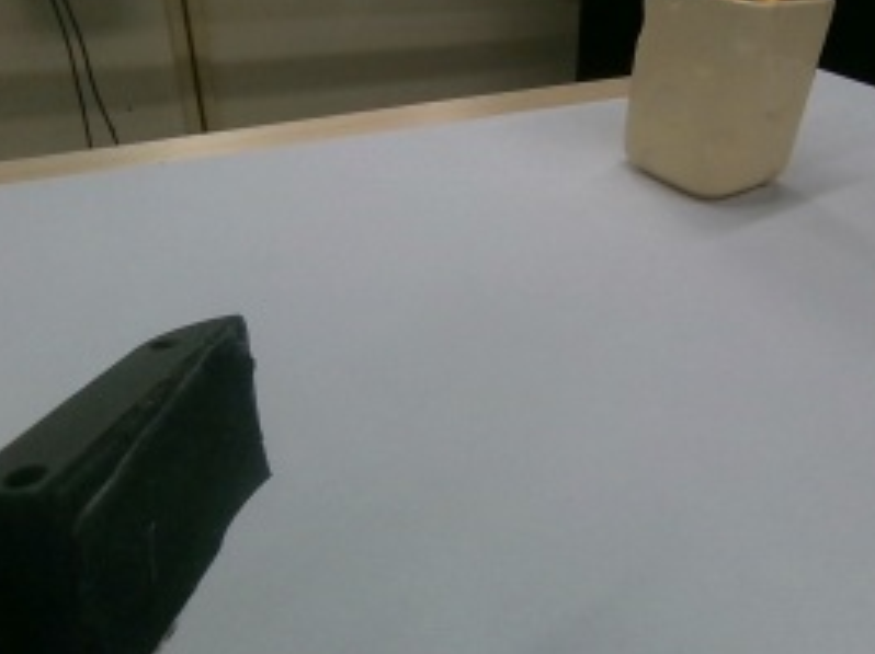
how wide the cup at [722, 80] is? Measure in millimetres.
Roughly 96 millimetres.

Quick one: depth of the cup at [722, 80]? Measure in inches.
About 14.4 inches from the camera.

